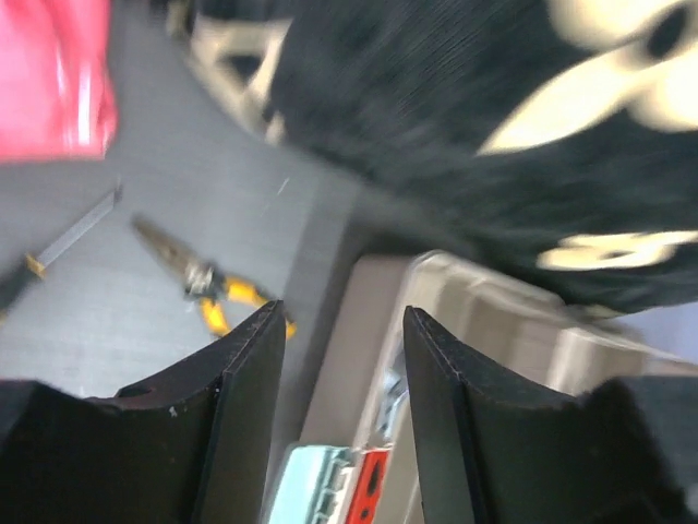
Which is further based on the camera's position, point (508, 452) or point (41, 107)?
point (41, 107)

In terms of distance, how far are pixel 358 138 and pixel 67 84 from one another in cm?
17.3

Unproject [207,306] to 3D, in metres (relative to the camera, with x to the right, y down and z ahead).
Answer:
(-0.116, 0.034, 0.349)

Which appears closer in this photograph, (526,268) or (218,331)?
(218,331)

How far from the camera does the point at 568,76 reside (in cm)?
21.1

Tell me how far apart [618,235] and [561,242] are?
42 millimetres

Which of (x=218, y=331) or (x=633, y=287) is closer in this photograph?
(x=218, y=331)

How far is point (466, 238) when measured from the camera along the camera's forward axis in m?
0.402

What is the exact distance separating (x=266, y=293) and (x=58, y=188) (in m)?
0.177

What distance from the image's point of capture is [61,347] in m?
0.309

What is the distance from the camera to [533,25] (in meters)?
0.191

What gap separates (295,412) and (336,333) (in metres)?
0.090

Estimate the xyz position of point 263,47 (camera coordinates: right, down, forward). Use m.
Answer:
(-0.052, -0.131, 0.258)

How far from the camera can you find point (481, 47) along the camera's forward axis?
202mm

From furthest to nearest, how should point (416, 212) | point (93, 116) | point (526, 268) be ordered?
point (416, 212)
point (526, 268)
point (93, 116)

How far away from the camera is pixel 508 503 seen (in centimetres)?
6.1

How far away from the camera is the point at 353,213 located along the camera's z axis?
1.392 feet

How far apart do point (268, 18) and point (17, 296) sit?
0.248 m

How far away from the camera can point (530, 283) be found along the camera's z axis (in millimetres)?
463

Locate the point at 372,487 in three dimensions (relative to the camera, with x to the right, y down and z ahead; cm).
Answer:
(2.5, 24.5, 46.7)

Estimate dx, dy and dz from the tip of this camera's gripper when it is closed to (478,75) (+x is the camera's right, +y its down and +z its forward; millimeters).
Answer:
(67, -112, 65)

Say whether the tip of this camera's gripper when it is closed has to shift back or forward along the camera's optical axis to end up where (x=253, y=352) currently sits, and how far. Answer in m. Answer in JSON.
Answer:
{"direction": "back", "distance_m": 0.049}

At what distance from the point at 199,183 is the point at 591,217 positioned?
11.72 inches

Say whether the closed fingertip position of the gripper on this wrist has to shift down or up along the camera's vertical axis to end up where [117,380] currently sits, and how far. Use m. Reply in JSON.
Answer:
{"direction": "down", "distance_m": 0.074}

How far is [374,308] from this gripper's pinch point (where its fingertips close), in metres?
0.217

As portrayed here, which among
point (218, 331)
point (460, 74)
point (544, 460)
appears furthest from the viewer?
point (218, 331)

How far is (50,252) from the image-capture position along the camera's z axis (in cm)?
29.7
